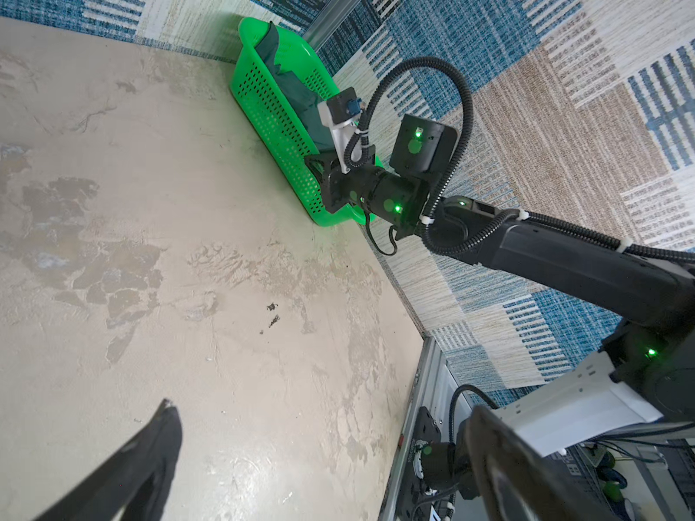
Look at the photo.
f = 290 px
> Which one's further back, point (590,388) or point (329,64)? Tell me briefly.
That would be point (329,64).
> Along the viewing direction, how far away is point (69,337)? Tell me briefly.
225 mm or so.
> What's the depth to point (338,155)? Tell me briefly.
Its depth is about 420 mm.
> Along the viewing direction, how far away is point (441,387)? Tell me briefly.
Approximately 702 mm.
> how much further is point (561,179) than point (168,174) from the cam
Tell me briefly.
Just about 208 mm.
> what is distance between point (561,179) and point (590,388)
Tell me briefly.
My estimate is 352 mm.
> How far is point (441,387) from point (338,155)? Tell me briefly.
About 552 mm apart.
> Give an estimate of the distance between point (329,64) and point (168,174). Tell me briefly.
I'd say 488 mm.
